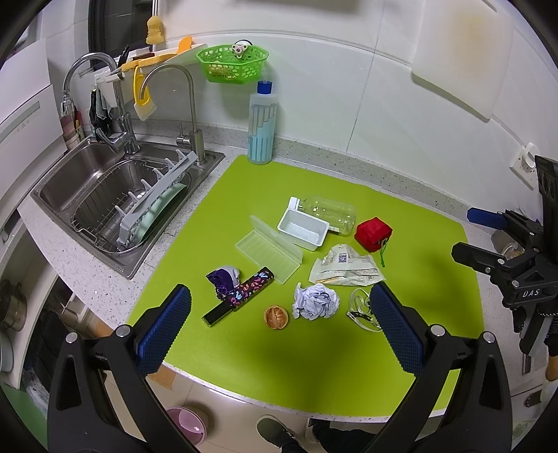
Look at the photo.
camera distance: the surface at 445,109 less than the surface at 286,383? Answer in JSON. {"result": false}
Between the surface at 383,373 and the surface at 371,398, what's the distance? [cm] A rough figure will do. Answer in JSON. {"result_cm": 5}
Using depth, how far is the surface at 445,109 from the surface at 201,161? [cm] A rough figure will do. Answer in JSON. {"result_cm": 62}
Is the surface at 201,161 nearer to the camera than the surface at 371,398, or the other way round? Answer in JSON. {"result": "surface at 371,398"}
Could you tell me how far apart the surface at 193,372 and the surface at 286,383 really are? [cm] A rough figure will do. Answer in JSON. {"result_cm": 13}
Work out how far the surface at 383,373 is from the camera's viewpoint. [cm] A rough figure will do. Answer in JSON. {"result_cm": 24}
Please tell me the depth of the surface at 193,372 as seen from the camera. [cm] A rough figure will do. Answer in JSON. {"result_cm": 23}
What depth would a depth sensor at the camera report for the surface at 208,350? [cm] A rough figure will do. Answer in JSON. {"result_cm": 25}
